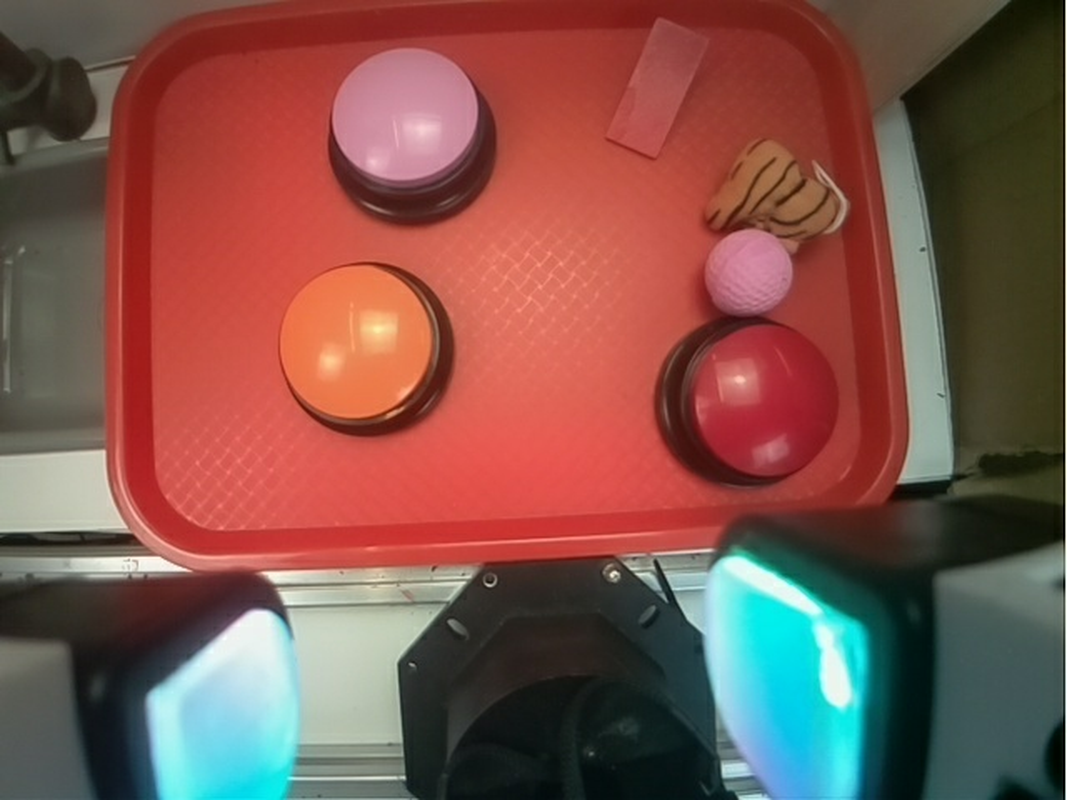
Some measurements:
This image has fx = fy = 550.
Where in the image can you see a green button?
No green button in view.

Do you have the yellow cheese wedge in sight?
No.

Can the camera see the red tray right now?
Yes.

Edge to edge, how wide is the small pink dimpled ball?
4.0 centimetres.

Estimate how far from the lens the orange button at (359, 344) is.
25.6 centimetres.

